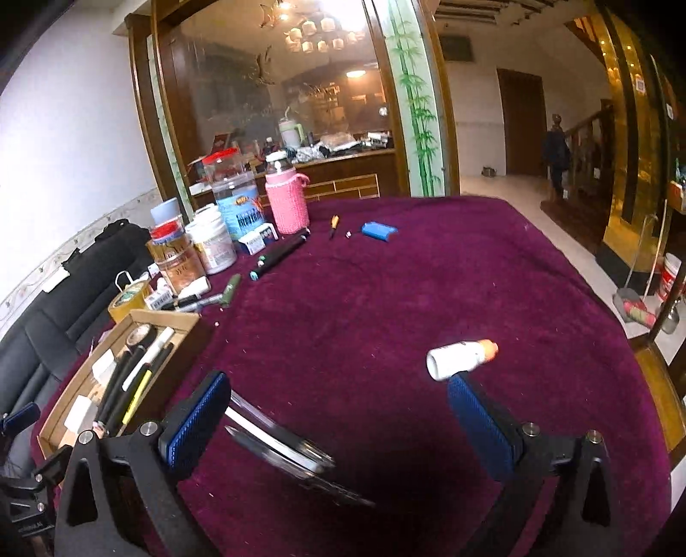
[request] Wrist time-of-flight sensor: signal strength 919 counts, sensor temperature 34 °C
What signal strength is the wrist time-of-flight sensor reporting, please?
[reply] 919 counts
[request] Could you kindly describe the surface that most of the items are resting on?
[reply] They are resting on a surface covered with a dark purple, velvety cloth.
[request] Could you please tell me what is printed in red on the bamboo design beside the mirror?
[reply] The bamboo design is actually green, and I can't see anything printed in red on it.
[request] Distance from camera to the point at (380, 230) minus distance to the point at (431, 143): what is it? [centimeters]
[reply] -63.7 centimeters
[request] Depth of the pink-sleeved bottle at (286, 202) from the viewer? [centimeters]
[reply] 52.2 centimeters
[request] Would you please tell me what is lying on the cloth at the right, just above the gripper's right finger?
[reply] It is a small white bottle with an orange cap, lying on its side.
